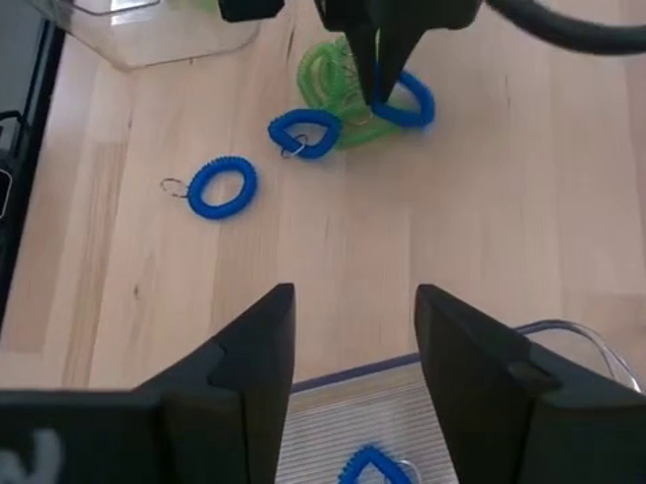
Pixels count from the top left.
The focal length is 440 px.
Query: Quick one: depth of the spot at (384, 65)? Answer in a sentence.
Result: The spot at (384, 65) sits 26.9cm from the camera.
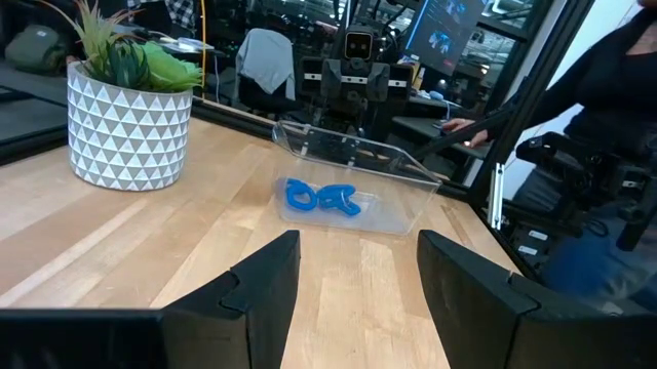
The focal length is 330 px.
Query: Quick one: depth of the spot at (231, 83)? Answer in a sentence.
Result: The spot at (231, 83) sits 280.6cm from the camera.
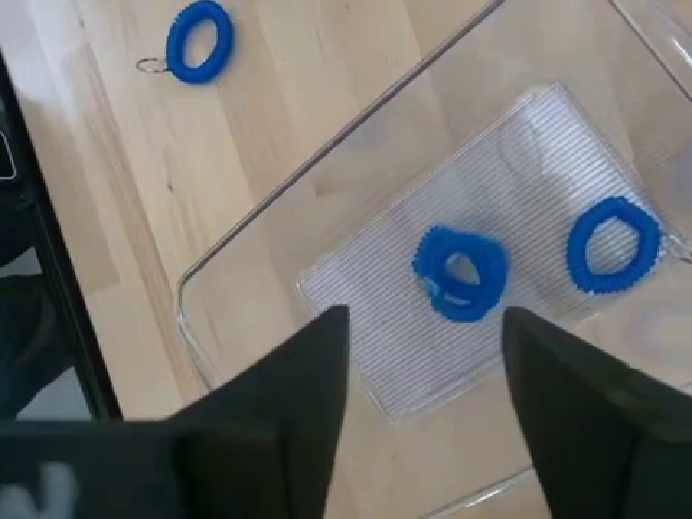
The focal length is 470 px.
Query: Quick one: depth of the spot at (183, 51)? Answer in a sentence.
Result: The spot at (183, 51) sits 33.8cm from the camera.
